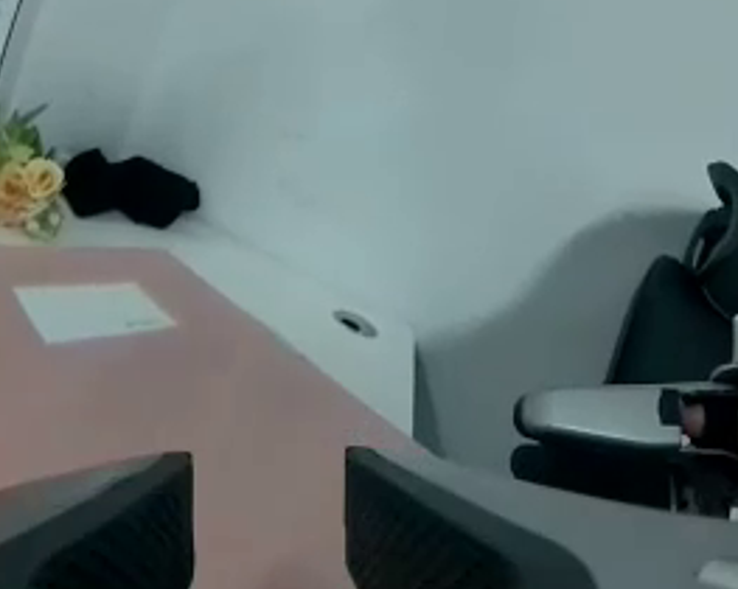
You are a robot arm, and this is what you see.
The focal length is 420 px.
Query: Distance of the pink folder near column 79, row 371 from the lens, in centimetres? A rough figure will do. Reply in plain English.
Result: The pink folder near column 79, row 371 is at a depth of 17 cm.
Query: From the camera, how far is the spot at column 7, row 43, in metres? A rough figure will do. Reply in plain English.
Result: The distance between the lens and the spot at column 7, row 43 is 0.34 m.
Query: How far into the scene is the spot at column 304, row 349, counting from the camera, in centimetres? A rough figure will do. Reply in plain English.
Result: Relative to the camera, the spot at column 304, row 349 sits at a depth of 46 cm.
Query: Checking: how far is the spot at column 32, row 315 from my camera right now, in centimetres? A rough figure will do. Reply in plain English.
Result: The spot at column 32, row 315 sits 18 cm from the camera.
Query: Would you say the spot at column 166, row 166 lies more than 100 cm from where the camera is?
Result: no
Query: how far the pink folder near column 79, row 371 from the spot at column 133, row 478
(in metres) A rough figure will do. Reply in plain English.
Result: The pink folder near column 79, row 371 and the spot at column 133, row 478 sit about 0.12 m from each other.
